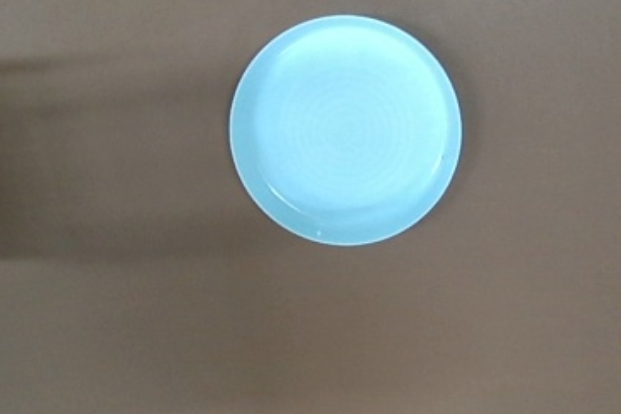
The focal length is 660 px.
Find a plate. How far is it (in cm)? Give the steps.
Pixel: (344, 117)
Endpoints: (230, 130), (461, 130)
Size in pixels = 461 - 230 = 231 px
Physical size ≈ 18.4 cm
Depth = focal length * physical size / size in pixels = 660 * 18.4 / 231 = 52.6 cm
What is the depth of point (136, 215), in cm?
56.7
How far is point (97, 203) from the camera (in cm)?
56.4
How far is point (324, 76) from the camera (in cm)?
52.0
